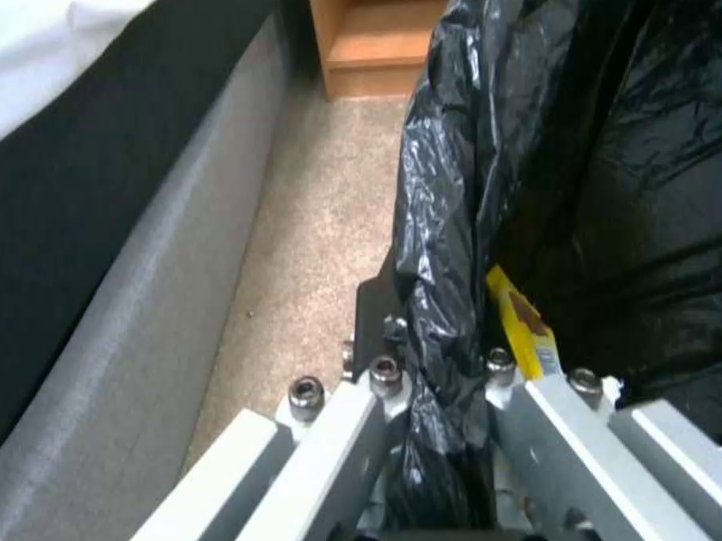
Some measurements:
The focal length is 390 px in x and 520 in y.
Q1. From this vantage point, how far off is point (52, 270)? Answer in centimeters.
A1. 32.2 centimeters

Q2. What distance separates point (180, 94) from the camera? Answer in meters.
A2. 0.444 meters

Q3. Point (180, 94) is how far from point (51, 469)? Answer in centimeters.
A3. 30.9 centimeters

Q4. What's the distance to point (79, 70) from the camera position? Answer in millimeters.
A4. 319 millimeters

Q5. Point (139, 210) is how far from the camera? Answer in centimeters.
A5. 40.8 centimeters

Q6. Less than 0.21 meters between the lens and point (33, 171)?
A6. no

